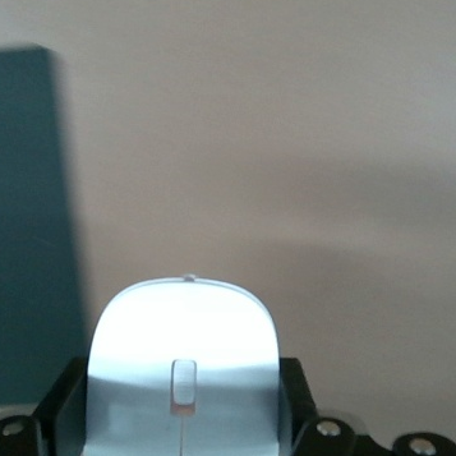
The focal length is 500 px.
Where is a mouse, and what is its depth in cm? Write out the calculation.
Pixel: (183, 355)
Edge pixels: (87, 394), (279, 394)
Span in pixels = 279 - 87 = 192 px
Actual span ≈ 5.5 cm
Distance = focal length × actual span / span in pixels = 500 × 5.5 / 192 = 14.3 cm
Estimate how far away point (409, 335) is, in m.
0.291
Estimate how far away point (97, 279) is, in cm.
28.2
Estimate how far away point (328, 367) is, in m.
0.294
